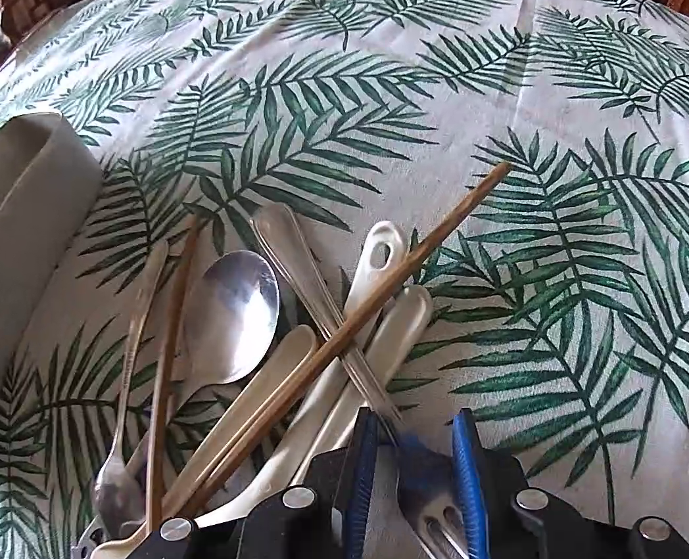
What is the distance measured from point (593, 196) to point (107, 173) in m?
0.276

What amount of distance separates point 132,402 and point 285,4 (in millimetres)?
336

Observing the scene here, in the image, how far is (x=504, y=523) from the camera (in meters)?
0.064

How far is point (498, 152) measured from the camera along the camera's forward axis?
18.2 cm

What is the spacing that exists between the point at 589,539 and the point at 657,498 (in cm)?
8.6

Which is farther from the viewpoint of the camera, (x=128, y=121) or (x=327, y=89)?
(x=128, y=121)

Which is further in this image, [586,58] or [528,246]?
[586,58]

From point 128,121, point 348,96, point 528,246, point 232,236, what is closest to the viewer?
point 528,246

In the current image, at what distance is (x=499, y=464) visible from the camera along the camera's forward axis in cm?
8.5

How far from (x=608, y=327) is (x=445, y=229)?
0.252 feet

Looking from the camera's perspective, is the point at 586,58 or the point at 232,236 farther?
the point at 586,58

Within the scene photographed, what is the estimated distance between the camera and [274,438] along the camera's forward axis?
133mm

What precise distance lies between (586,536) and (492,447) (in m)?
0.067

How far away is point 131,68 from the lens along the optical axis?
29.7 cm

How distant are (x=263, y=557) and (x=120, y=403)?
0.120 meters

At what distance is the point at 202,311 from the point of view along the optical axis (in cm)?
15.6

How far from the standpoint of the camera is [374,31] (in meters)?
0.254

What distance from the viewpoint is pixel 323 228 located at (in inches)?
6.78

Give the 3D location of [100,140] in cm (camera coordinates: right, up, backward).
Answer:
(-18.1, 10.4, -24.5)

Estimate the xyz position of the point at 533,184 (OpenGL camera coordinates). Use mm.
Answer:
(85, 46, -170)

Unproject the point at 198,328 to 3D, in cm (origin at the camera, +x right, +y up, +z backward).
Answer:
(-5.9, -1.8, -15.5)

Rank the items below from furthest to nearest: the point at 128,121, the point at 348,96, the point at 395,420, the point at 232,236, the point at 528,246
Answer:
the point at 128,121 → the point at 348,96 → the point at 232,236 → the point at 528,246 → the point at 395,420

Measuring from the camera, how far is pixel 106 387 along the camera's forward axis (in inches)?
6.01
